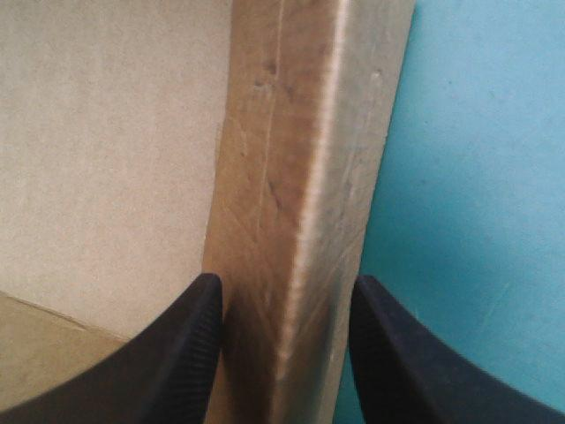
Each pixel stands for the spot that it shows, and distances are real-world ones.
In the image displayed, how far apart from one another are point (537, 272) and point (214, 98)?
0.15 m

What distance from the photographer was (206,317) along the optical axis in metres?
0.10

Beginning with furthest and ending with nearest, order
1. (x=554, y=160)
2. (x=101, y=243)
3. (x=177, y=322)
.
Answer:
(x=101, y=243) > (x=554, y=160) > (x=177, y=322)

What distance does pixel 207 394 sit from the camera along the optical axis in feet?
0.35

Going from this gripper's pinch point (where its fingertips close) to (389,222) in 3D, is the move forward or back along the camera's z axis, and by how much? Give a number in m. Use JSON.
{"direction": "forward", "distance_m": 0.057}

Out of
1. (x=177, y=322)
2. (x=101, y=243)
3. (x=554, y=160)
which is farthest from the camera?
(x=101, y=243)

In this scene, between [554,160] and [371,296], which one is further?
[554,160]

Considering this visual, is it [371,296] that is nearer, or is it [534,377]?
[371,296]

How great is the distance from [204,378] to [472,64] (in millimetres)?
145

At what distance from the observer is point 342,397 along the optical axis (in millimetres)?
187

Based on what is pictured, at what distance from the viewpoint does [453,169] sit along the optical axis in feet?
0.56

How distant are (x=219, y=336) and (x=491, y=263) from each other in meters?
0.11

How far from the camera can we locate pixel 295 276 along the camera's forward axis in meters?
0.10

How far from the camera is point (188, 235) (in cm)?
20.4

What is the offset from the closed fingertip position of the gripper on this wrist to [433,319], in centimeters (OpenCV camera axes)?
(6.0, 1.9, 5.3)

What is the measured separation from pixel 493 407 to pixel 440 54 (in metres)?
0.14

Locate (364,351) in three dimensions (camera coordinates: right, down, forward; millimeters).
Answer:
(20, 38, 104)

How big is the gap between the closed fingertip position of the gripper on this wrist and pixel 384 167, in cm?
8.2

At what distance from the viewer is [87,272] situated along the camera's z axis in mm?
224

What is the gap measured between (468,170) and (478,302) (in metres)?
0.05

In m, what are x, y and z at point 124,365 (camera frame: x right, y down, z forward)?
(-0.027, 0.030, 0.075)

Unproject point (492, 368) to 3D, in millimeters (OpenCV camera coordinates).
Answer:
(81, 68, 169)

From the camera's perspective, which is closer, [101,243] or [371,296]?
[371,296]

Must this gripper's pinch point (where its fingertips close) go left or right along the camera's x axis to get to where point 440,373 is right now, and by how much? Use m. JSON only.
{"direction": "right", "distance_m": 0.026}

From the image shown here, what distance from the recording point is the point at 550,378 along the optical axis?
163mm

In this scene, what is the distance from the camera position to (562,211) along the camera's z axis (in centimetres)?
15.9

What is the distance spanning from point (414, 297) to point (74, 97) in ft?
0.61
